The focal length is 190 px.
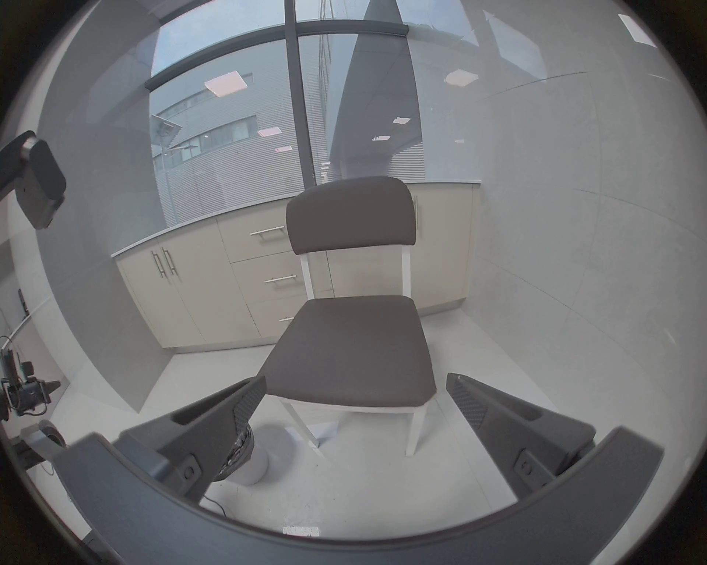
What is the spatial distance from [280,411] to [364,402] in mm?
625

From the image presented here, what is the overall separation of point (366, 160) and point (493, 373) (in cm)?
140.9

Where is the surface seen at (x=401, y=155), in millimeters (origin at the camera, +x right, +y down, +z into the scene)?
(332, -871, 1139)

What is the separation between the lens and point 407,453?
1.572ft

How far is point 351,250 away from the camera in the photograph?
84.7 cm

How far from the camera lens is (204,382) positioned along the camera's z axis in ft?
2.693

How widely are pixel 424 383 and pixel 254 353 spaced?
1.041 meters

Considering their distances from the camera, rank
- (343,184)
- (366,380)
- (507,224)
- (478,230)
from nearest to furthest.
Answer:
(366,380)
(343,184)
(507,224)
(478,230)

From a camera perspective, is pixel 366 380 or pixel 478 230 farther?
pixel 478 230

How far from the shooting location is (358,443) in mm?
562

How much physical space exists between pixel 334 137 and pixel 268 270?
3.046 feet

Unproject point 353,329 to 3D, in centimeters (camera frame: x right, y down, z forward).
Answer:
(0.1, 11.9, 48.1)

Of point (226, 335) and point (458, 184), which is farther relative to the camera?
point (226, 335)

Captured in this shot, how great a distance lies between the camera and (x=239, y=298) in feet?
2.833

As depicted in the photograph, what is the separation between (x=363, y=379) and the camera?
1.096 ft

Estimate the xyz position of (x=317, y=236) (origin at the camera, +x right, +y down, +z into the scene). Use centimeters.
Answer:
(-10.7, -14.3, 56.9)

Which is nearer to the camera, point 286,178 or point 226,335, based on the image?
point 226,335

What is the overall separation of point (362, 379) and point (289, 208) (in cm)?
51.2

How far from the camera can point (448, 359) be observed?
843 millimetres

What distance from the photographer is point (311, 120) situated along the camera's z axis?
3.097 ft

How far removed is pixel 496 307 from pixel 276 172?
1.487 meters

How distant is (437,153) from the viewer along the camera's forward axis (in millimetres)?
1026

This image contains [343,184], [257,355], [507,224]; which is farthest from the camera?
[257,355]
